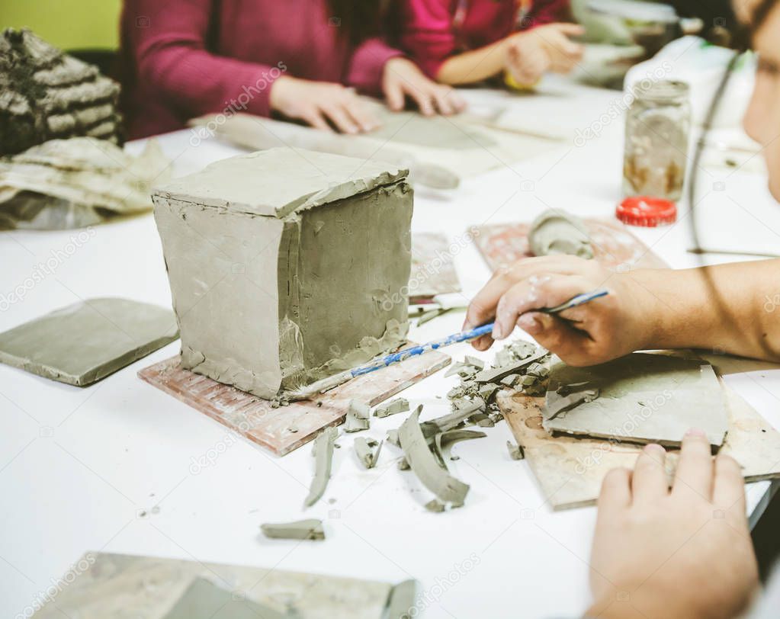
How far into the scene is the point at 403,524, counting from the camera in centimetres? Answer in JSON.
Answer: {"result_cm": 50.9}
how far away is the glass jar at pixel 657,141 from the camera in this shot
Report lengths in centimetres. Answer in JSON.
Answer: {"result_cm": 84.3}
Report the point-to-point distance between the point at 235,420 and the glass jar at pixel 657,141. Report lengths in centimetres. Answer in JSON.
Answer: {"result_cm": 45.1}
